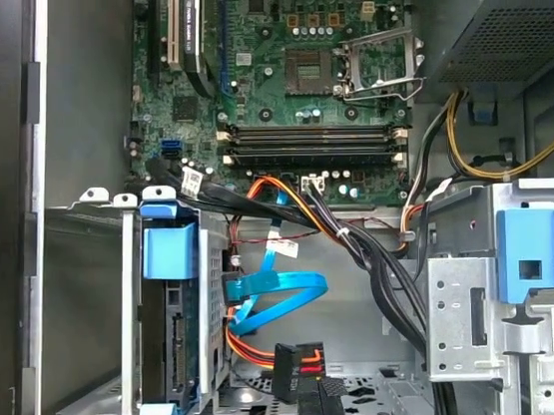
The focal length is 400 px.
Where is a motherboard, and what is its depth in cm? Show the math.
Location: (291, 90)
Edge pixels: (133, 89), (408, 106)
Size in pixels = sqrt((408 - 133)^2 + (106 - 89)^2) = 276 px
Actual size ≈ 24.2 cm
Distance = focal length * actual size / size in pixels = 400 * 24.2 / 276 = 35.1 cm
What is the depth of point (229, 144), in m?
0.338
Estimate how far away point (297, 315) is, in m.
0.358
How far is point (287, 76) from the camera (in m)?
0.348
